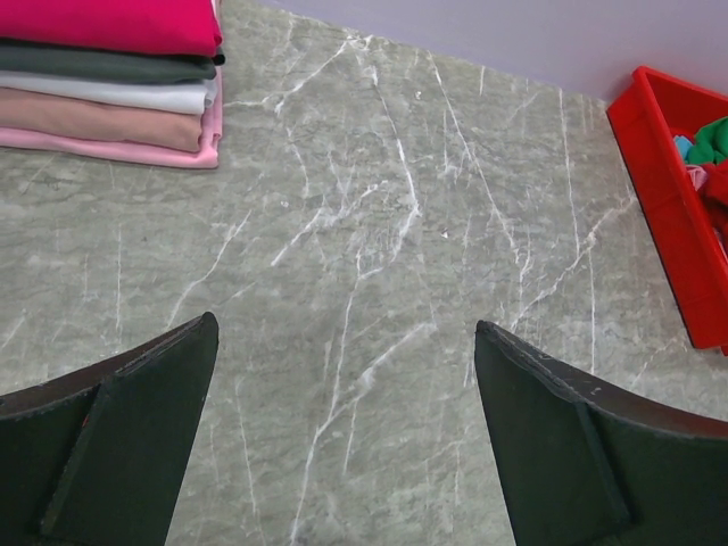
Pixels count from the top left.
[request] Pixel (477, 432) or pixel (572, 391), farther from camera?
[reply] pixel (477, 432)
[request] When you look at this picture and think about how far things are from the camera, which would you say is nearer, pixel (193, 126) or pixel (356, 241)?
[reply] pixel (193, 126)
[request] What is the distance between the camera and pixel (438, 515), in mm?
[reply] 368
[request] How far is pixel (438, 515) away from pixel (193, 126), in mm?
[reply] 382
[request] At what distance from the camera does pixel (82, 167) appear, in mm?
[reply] 368
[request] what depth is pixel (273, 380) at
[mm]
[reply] 360
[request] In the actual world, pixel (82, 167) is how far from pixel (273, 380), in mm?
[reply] 238
